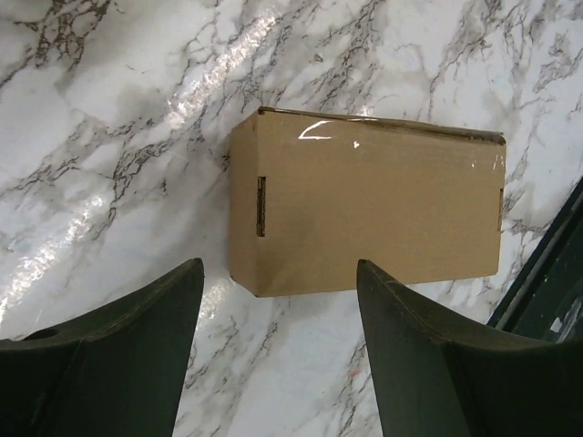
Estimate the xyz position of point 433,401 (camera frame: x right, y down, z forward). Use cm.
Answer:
(2.7, 3.5, 7.0)

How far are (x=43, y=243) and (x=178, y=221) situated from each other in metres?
0.07

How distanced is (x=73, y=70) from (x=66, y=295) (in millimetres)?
120

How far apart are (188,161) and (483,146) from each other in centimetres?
18.9

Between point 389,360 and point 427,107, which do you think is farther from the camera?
point 427,107

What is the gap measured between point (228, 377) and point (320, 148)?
0.16 m

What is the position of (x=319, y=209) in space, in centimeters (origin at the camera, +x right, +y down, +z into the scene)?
(1.3, -0.7, 18.9)

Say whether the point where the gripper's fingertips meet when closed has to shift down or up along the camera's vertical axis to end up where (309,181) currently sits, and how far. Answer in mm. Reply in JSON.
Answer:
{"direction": "up", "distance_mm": 40}

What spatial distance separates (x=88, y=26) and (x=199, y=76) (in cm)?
6.1

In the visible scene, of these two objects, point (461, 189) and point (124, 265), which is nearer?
point (124, 265)

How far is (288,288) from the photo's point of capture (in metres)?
0.19

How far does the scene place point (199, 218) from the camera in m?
0.22

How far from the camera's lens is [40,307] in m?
0.19

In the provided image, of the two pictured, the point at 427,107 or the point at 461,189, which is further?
the point at 427,107

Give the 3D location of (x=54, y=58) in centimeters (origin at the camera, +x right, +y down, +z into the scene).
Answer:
(-12.4, -8.5, 18.2)

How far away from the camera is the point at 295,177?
7.17 inches

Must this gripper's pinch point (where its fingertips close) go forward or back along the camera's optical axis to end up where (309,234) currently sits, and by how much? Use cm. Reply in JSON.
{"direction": "forward", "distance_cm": 3.9}

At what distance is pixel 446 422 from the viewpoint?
0.220 feet

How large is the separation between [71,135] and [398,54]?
0.742 ft

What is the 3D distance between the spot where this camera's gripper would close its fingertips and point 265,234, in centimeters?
3.3

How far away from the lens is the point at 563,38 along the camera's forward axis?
1.111 feet

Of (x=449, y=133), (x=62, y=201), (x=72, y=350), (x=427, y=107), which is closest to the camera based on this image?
(x=72, y=350)

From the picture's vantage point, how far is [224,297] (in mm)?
228

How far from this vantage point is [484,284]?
0.32 m

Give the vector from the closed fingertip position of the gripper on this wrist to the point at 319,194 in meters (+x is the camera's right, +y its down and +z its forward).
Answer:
(0.020, -0.034, 0.039)

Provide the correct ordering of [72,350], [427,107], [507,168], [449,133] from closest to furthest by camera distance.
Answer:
1. [72,350]
2. [449,133]
3. [427,107]
4. [507,168]

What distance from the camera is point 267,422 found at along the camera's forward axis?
24.7cm
